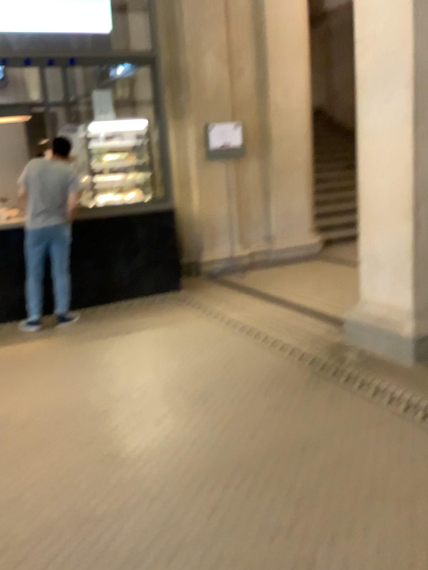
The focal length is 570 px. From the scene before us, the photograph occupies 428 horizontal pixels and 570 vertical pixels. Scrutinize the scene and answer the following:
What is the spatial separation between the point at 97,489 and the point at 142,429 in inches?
23.0

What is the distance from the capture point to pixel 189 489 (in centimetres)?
256

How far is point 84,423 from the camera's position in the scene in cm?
327

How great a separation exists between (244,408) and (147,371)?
961 millimetres

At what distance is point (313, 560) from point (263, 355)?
7.07 feet

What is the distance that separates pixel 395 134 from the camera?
3732 millimetres

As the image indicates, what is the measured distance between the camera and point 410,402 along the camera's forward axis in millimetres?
3229

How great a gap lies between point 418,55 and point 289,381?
2.21 m

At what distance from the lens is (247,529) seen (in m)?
2.26

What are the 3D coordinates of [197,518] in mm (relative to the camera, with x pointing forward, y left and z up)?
(2354, 68, -965)

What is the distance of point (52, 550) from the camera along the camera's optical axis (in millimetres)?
2214

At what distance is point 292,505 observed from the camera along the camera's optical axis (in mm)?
2394

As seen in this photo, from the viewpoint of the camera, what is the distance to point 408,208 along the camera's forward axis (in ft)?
12.2

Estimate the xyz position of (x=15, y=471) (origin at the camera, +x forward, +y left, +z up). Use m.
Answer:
(2.80, 0.98, -0.92)

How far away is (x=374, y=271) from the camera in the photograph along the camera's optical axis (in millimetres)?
4111

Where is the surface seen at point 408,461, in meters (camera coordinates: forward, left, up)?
(2.68, -0.91, -0.82)

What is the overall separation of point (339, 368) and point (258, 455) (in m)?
1.23

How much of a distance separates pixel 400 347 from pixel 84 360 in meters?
2.31
